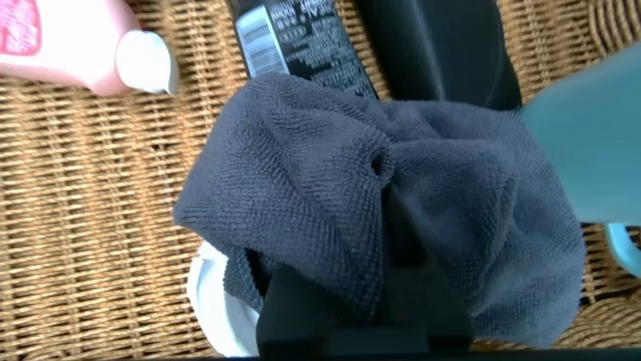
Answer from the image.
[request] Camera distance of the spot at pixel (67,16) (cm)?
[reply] 14.9
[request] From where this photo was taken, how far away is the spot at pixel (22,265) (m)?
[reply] 0.173
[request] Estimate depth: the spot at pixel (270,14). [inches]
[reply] 5.7
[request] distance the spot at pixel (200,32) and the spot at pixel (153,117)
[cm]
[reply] 5.6
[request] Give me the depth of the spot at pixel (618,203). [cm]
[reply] 12.5
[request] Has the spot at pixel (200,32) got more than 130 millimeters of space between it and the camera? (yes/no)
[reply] Yes.
